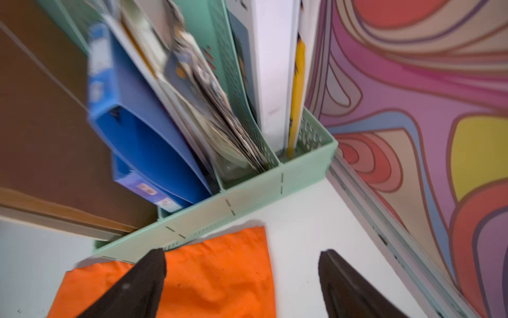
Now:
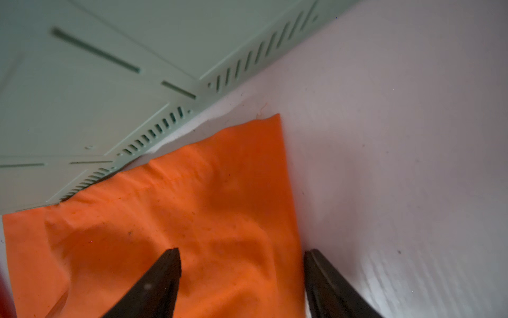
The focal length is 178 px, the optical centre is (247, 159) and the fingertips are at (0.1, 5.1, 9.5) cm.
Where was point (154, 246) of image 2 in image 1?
[196, 290]
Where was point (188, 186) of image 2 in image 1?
[224, 255]
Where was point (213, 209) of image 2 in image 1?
[235, 267]
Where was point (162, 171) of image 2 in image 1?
[210, 246]
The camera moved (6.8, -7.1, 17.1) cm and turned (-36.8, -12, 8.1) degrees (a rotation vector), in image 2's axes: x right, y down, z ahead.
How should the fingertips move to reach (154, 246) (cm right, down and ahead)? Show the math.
Same point in image 1: (196, 290)
Lens distortion: small
With the camera's turn undone = (196, 290) rotated by (36.8, 12, -8.1) degrees = (249, 158)
Parallax in x = 249 - 154 = 95 px
Pixels from centre = 249 - 247 = 2 px
Depth = (focal length * move right - pixels from centre * move ahead) / parallax = (178 * 6.8 - 2 * 17.1) / 95 = (1210.4 - 34.2) / 95 = 1176.2 / 95 = 12.4 cm
Right of the camera: about -6.5 cm
Down from the camera: about 5.7 cm
From the fingertips = (right, down, depth) - fingertips = (-6.5, 5.7, 12.4) - (0.1, 5.1, 9.5) = (-6.6, 0.6, 2.9) cm
If I closed now, would that point be between the fingertips? no
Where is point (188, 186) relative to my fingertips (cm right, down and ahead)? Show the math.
Same point in image 1: (224, 255)
Lens distortion: small
With the camera's turn undone = (224, 255) rotated by (36.8, 12, -8.1) degrees = (268, 132)
Parallax in x = 268 - 188 = 80 px
Pixels from centre = 268 - 247 = 21 px
Depth = (focal length * move right - pixels from centre * move ahead) / parallax = (178 * 6.8 - 21 * 17.1) / 80 = (1210.4 - 359.1) / 80 = 851.3 / 80 = 10.6 cm
Right of the camera = (x - centre x) * depth / focal length = (188 - 247) * 10.6 / 178 = -3.5 cm
Down from the camera = (y - centre y) * depth / focal length = (186 - 159) * 10.6 / 178 = 1.6 cm
From the fingertips = (right, down, depth) - fingertips = (-3.5, 1.6, 10.6) - (0.1, 5.1, 9.5) = (-3.6, -3.5, 1.1) cm
If I closed now, would that point be between the fingertips? no
